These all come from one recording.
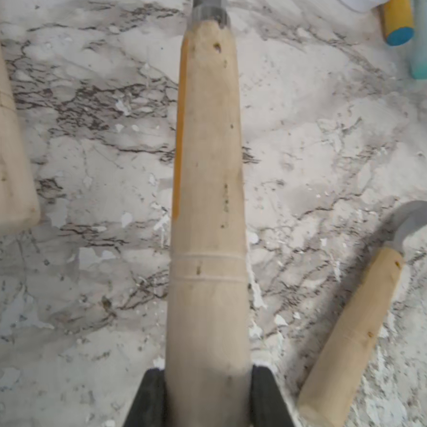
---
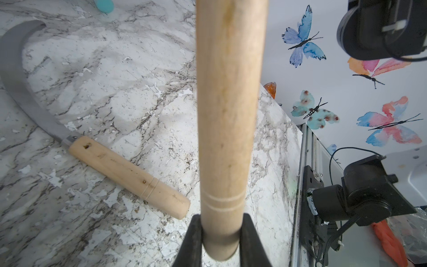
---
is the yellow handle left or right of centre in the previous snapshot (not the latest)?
right
